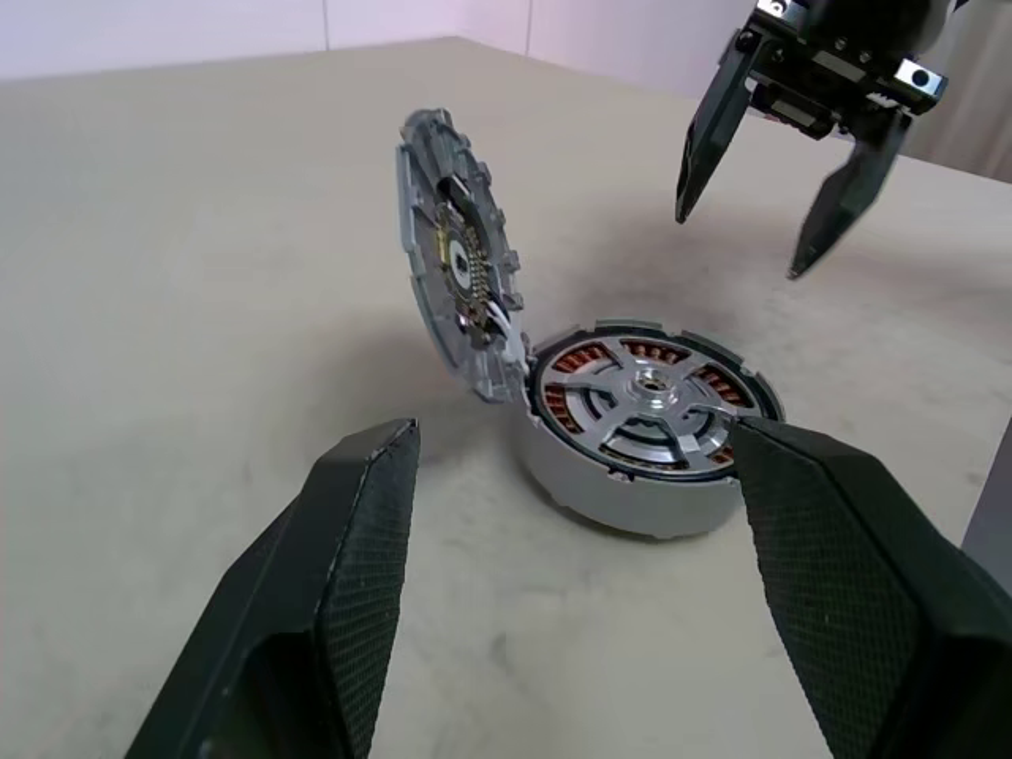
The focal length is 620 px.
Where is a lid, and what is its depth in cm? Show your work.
Location: (454, 244)
Endpoints: (424, 111), (497, 402)
Span in the image = sqrt((497 - 424)^2 + (402 - 111)^2) = 300 px
True span ≈ 8.0 cm
Depth = focal length * true span / span in the image = 620 * 8.0 / 300 = 16.5 cm
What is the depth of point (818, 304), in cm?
30.6
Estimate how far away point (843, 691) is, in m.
0.070
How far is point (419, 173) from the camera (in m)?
0.158
